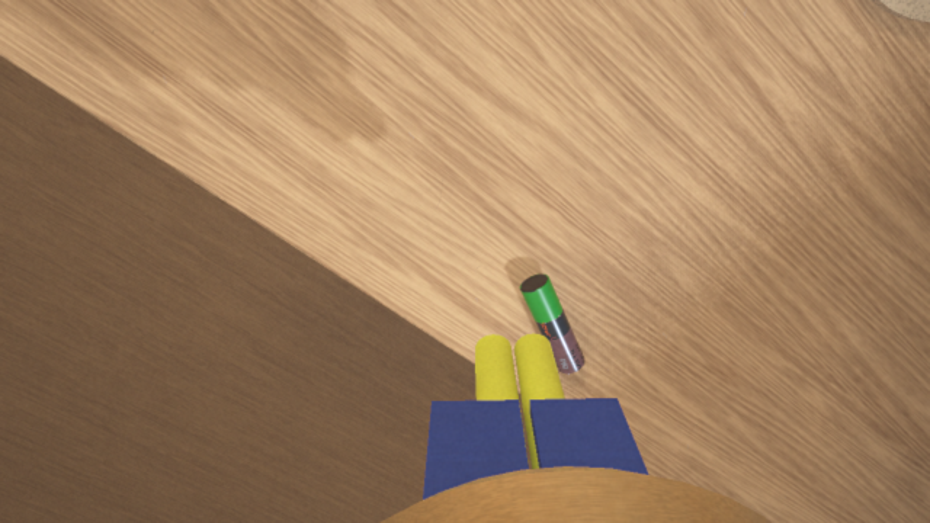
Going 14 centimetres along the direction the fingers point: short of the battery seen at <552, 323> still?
no
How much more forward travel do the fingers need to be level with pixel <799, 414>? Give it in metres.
0.079 metres more.
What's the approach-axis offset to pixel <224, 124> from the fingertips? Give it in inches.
Approx. 3.0 inches.
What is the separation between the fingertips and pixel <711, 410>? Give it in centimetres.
Looks like 17.2 centimetres.
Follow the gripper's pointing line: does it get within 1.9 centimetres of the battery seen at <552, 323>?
no
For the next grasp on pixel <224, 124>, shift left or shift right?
Going by the photo, left.
